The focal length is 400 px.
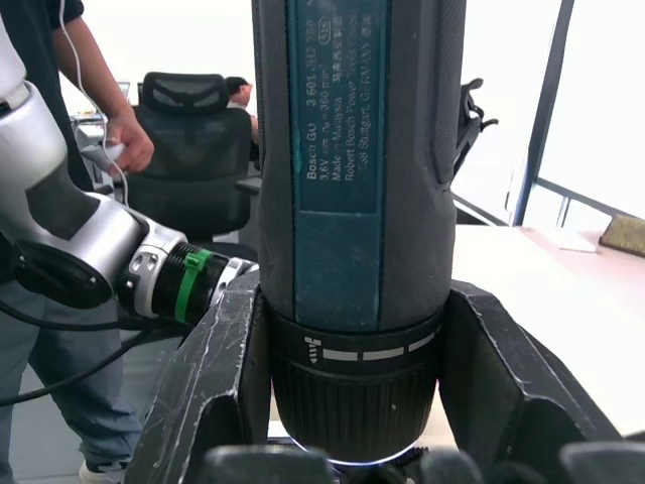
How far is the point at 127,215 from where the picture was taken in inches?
10.52

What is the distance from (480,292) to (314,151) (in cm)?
4.4

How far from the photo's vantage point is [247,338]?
0.064m

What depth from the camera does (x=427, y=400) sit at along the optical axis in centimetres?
8.6

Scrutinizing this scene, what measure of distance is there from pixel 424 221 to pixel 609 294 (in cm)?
49.9

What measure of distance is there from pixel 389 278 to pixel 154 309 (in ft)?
0.768

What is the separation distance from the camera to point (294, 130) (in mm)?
63

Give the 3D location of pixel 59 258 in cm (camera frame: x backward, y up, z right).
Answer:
(-24.0, -1.2, -16.0)

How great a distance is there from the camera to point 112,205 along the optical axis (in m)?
0.266

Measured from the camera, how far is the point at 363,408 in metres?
0.077

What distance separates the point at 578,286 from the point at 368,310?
49.7 centimetres

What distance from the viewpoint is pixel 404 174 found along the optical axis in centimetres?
6.2

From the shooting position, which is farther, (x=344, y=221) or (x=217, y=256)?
(x=217, y=256)

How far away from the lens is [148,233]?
273mm

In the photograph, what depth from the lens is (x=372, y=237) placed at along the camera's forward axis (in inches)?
2.54

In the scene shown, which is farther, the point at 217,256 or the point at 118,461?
the point at 118,461

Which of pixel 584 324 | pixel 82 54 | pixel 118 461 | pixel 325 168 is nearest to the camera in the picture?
pixel 325 168

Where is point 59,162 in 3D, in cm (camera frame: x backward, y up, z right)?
(-23.8, 4.7, -15.9)

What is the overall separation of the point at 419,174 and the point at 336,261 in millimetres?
20

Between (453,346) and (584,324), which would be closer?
(453,346)

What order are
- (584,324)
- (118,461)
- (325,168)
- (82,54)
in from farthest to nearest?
(118,461) > (82,54) > (584,324) > (325,168)

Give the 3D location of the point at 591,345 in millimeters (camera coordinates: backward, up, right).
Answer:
(-350, -94, 240)
